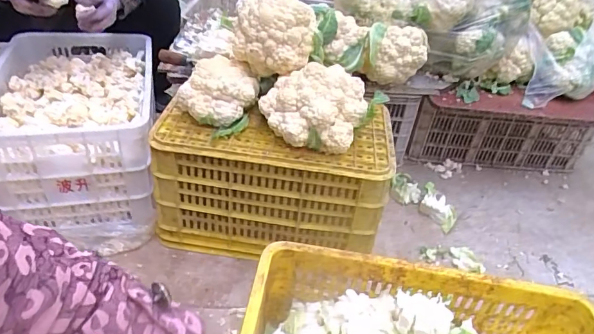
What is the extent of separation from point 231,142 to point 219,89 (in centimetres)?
11.1

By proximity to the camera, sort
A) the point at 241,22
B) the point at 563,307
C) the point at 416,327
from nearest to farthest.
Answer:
the point at 416,327, the point at 563,307, the point at 241,22

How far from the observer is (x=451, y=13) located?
1.157 m

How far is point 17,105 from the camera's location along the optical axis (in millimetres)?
1023

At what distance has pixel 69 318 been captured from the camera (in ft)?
0.990

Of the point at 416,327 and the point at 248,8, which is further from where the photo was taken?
the point at 248,8

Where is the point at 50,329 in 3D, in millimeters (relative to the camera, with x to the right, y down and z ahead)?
(-163, 108, 290)

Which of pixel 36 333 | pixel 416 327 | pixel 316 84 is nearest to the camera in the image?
pixel 36 333

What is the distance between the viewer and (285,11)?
0.901 meters

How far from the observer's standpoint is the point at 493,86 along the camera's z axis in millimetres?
1334

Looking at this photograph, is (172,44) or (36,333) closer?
(36,333)

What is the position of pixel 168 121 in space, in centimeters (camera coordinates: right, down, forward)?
(-27.9, -9.9, 95.3)

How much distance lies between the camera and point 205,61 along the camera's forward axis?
952mm

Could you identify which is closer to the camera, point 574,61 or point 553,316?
point 553,316

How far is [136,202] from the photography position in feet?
3.406

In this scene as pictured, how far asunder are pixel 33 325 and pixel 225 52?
35.99 inches

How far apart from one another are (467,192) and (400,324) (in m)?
0.841

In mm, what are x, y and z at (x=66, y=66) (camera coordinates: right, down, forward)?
(-610, -266, 1157)

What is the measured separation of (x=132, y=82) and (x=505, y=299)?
1.031 m

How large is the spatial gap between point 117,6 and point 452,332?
105.8 centimetres

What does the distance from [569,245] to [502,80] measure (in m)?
0.511

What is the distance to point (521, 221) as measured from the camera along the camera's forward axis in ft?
4.263

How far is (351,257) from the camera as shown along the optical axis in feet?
2.267
